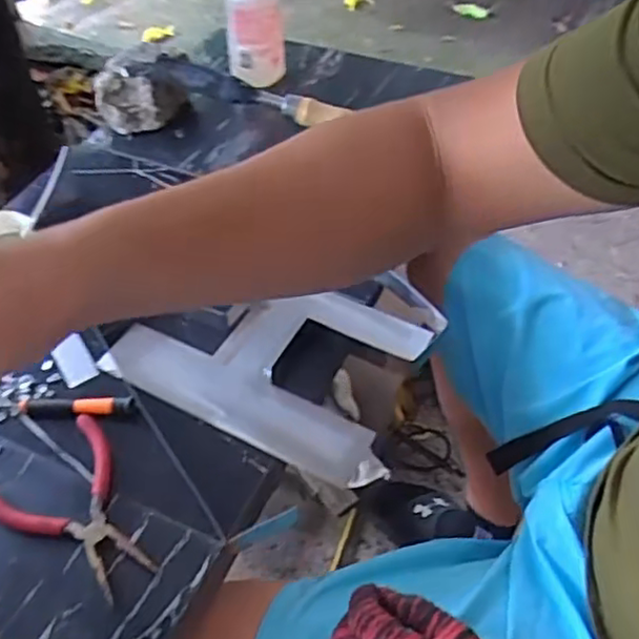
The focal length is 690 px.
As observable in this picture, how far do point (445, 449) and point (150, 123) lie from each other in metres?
0.749

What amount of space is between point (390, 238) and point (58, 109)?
4.983 ft

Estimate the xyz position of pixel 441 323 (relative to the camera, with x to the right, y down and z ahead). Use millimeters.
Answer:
(111, 3, 632)

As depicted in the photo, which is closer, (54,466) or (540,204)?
(540,204)

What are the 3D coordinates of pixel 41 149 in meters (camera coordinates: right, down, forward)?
(-0.633, -0.387, 1.554)

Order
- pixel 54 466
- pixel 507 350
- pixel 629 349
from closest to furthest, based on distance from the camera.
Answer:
pixel 54 466 → pixel 629 349 → pixel 507 350

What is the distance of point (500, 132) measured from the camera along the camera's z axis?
396mm

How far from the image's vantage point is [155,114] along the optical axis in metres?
0.842

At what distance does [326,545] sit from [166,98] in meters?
0.716

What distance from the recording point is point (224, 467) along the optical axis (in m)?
0.551

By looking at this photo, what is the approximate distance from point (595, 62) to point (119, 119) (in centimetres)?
62.8

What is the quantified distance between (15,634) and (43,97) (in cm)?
148.7

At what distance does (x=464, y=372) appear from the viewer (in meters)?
0.797

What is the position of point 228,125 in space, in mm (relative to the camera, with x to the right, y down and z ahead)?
(-115, -244, 868)

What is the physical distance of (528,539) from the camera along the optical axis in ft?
1.913

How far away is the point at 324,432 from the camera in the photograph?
571mm

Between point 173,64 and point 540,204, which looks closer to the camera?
point 540,204

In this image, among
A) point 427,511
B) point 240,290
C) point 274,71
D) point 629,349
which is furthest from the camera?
point 427,511

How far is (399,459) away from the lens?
120.8cm

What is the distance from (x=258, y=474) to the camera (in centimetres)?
54.7

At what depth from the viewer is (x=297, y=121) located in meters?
0.815

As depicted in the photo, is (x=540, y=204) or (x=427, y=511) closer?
(x=540, y=204)

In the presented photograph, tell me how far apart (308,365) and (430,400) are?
2.010ft
